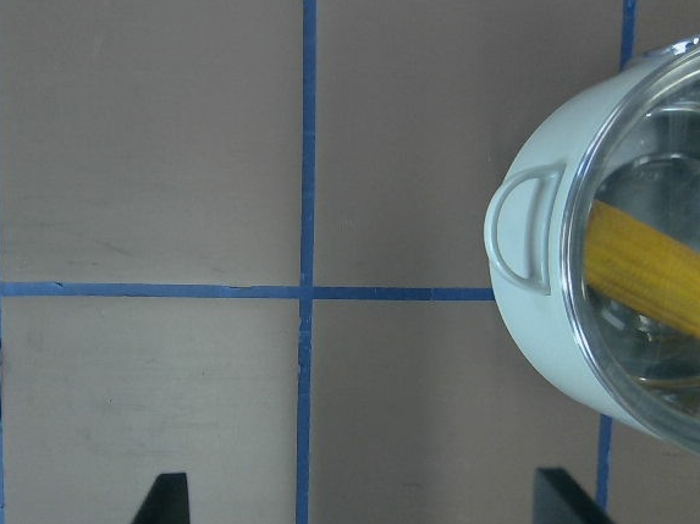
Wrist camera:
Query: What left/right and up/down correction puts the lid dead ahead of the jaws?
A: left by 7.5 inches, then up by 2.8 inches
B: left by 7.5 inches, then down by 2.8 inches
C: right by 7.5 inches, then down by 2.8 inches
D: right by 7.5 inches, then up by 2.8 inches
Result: D: right by 7.5 inches, then up by 2.8 inches
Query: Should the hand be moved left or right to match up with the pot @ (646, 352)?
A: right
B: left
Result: A: right
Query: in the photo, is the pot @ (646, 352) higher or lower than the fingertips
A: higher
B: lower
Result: A: higher
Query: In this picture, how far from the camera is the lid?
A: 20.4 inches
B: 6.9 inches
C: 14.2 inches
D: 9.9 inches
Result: C: 14.2 inches
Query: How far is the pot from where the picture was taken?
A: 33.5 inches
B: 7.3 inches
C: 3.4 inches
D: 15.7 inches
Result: D: 15.7 inches
